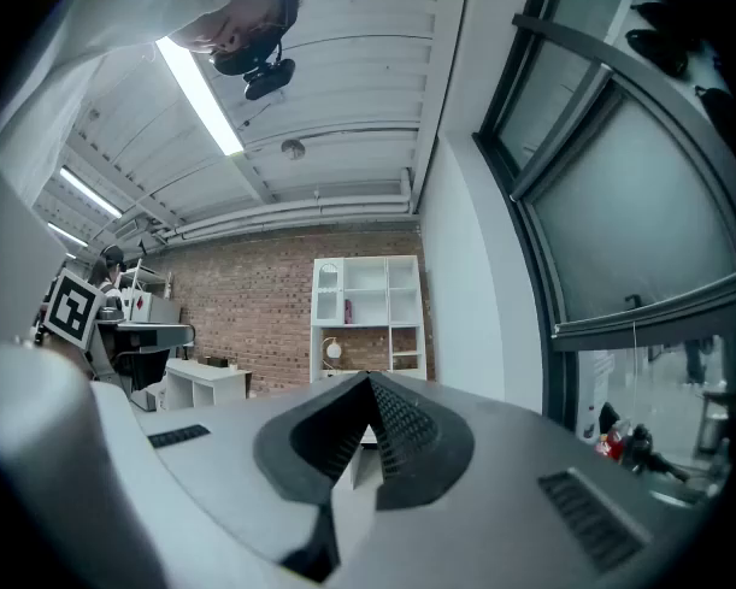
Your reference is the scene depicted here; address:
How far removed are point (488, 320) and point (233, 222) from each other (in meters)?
2.938

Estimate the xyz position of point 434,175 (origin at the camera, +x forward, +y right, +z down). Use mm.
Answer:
(1438, 614, -1102)

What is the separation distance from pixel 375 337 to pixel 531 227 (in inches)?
64.50

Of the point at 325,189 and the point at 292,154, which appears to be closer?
the point at 292,154

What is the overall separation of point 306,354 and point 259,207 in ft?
5.879

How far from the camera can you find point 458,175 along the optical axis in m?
0.983

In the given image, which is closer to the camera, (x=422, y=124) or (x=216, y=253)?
(x=422, y=124)

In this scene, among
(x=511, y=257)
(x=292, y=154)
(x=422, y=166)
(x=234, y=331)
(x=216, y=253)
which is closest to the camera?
(x=511, y=257)

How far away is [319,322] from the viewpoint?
5.371ft

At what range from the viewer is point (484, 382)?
83.9 cm

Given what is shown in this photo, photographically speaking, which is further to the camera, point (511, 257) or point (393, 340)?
point (393, 340)

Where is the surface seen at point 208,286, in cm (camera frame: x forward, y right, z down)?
(216.8, -232.6, -10.5)

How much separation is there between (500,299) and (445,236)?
2.627 feet

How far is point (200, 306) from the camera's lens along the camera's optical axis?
6.919 ft

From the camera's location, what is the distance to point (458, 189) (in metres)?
1.028

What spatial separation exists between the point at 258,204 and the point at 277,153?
2.898 ft

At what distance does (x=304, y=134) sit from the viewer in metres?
1.310

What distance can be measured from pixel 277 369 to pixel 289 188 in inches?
87.55

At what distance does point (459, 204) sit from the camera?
104.8cm

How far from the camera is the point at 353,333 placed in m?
1.929

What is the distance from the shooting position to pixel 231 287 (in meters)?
2.135

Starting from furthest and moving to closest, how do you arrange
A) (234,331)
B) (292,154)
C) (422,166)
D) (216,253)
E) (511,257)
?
(216,253), (234,331), (422,166), (292,154), (511,257)

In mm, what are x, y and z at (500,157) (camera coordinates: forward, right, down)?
(938, 961, -988)
